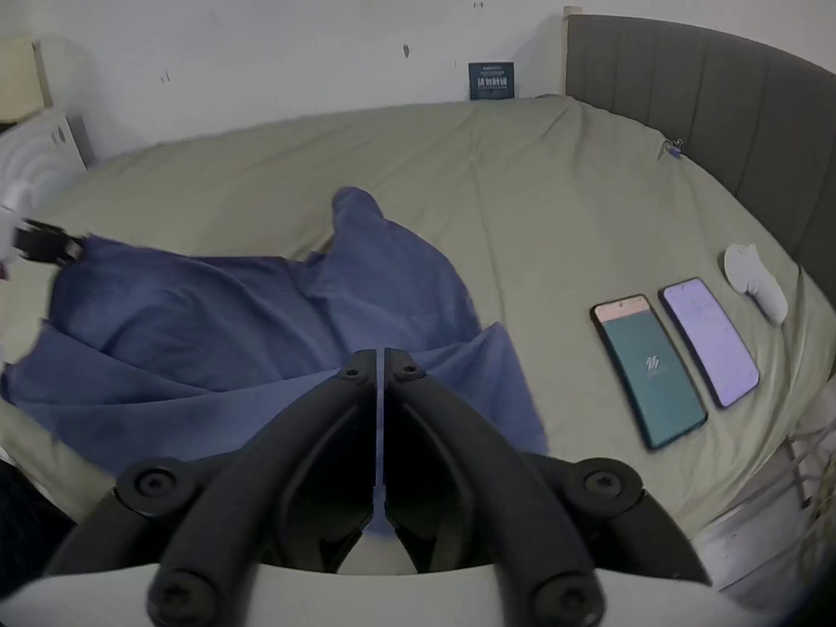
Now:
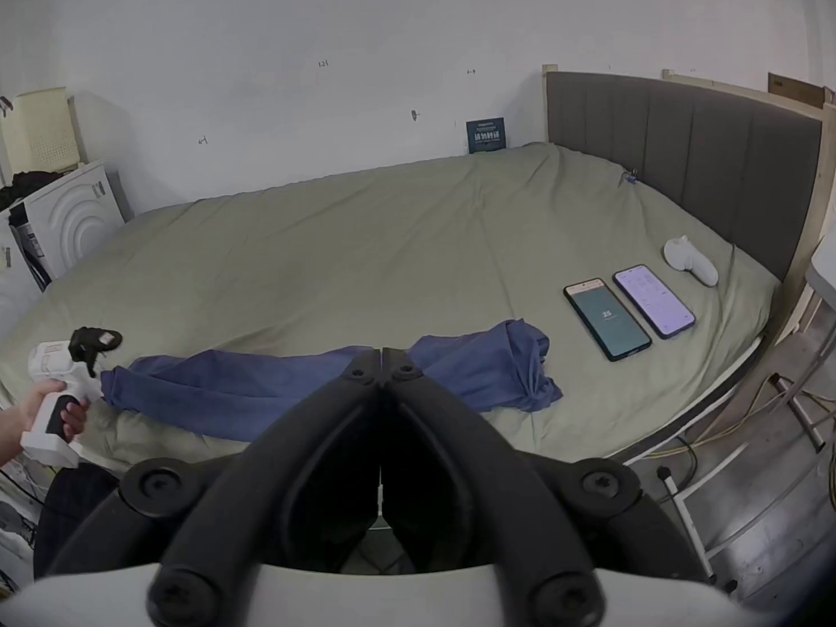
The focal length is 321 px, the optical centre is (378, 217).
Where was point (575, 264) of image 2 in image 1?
[607, 265]
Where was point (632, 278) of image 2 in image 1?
[685, 301]
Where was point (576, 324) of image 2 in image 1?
[607, 377]
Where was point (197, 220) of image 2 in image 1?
[146, 167]
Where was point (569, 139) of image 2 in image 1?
[593, 94]
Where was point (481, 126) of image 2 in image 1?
[486, 69]
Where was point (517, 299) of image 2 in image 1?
[518, 320]
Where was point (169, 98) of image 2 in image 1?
[132, 33]
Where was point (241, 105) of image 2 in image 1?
[206, 36]
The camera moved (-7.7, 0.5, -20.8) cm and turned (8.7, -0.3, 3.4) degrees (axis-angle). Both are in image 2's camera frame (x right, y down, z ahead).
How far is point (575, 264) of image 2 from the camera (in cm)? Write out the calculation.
Same point in image 1: (607, 265)
Lens distortion: too large to triangulate
Depth ≈ 51.9 cm
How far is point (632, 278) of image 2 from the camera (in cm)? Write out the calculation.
Same point in image 1: (685, 301)
Lens distortion: too large to triangulate
Depth ≈ 43.8 cm
